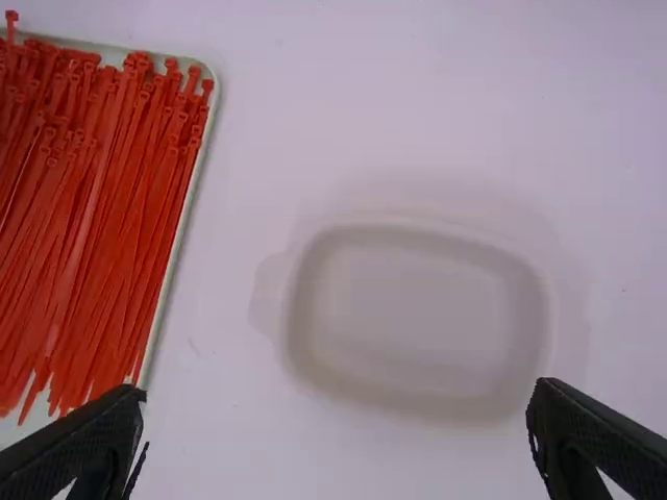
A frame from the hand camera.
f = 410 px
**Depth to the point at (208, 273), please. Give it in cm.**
34.9 cm.

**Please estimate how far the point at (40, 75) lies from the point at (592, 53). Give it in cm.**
49.9 cm.

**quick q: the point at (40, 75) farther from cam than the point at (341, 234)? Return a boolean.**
True

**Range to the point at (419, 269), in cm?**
33.2 cm.

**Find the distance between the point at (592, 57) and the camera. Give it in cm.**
34.8 cm.

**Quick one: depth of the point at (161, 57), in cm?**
37.1 cm.

